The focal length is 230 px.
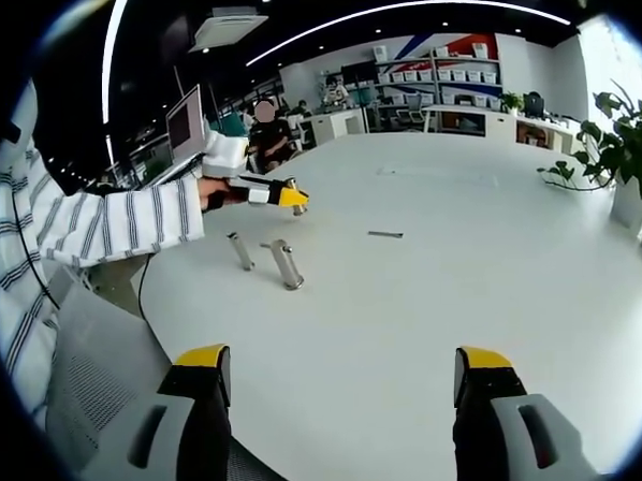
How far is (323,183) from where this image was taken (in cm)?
57.2

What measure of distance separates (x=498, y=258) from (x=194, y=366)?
1.063ft

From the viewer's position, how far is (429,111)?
2360mm

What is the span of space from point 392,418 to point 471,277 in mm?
178

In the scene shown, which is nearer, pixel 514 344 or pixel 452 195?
pixel 514 344

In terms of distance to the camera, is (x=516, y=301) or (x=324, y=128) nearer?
(x=516, y=301)

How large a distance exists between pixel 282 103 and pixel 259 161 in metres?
3.959

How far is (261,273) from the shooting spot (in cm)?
32.5

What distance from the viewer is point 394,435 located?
0.118 meters

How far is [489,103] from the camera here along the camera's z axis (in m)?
3.058

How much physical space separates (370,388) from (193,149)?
0.866 metres

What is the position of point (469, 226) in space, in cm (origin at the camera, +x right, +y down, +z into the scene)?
(22.6, -2.5, 29.5)

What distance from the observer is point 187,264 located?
1.335ft

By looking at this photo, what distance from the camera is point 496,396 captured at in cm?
4.9

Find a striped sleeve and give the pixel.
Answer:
(91, 229)

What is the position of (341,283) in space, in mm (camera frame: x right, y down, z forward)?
(25, 52, 270)

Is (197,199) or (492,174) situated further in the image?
(492,174)

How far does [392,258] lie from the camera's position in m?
0.284
